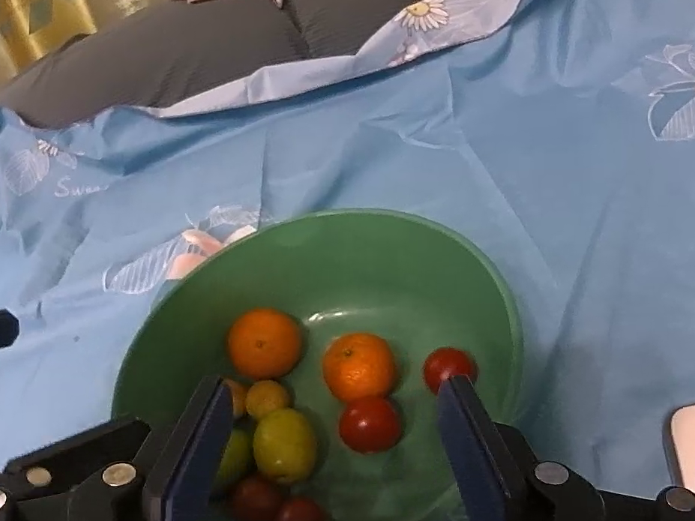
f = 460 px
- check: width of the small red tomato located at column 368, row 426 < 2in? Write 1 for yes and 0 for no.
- 1
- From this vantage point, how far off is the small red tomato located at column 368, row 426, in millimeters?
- 225mm
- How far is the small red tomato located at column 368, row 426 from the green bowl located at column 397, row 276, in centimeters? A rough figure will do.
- 9cm
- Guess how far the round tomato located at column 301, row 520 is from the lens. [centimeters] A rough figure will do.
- 20cm
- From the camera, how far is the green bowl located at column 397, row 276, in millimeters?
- 277mm
